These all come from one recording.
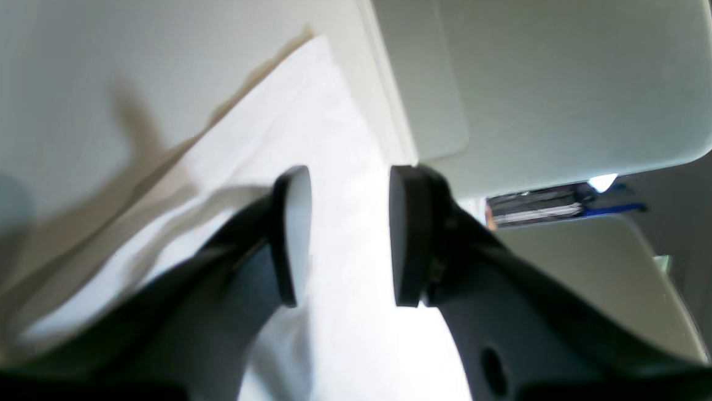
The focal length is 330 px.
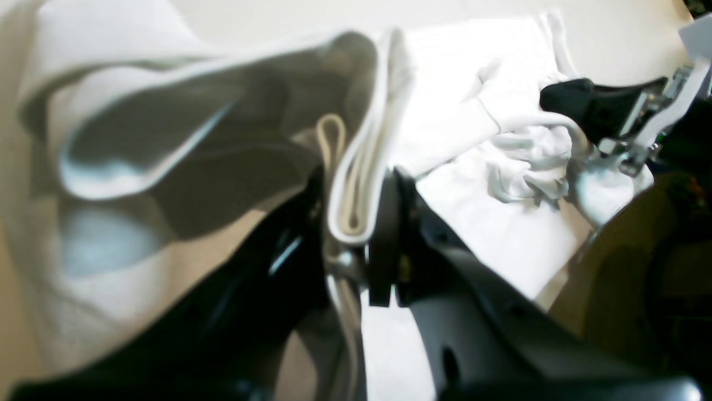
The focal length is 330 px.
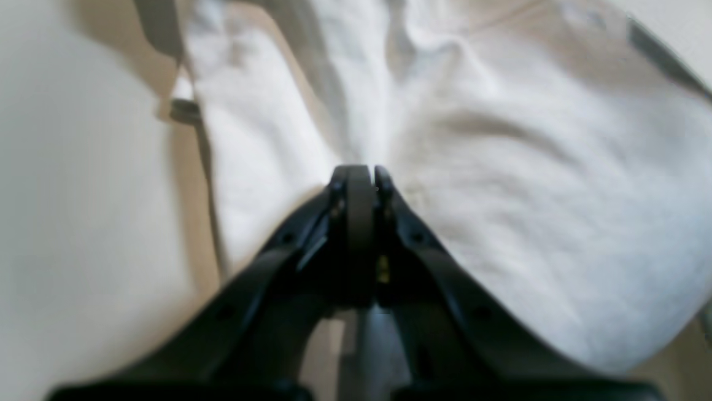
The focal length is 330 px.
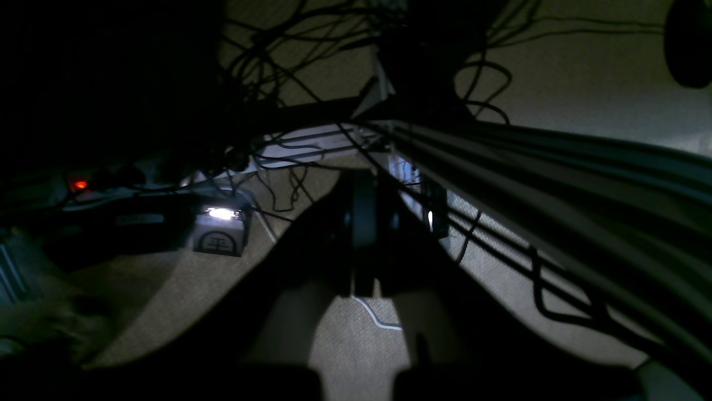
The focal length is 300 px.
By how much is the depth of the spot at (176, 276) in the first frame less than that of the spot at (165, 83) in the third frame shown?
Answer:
6.9 centimetres
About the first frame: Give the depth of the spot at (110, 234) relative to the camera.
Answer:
approx. 15.6 centimetres
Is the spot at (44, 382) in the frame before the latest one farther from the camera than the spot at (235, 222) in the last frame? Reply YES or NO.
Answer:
NO
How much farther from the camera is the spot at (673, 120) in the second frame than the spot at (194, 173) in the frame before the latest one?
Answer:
12.2 centimetres
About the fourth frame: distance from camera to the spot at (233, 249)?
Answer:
approx. 53.5 centimetres
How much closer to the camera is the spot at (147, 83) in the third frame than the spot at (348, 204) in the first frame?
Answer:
22.2 centimetres
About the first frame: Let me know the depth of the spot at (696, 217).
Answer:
approx. 201.6 centimetres
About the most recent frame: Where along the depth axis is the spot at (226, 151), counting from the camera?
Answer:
approx. 46.0 centimetres
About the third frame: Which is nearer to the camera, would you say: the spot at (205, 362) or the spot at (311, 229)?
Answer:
the spot at (205, 362)
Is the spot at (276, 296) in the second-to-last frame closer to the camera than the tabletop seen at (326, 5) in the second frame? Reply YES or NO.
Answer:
YES
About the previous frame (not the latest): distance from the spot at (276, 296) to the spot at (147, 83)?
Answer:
approx. 11.4 centimetres
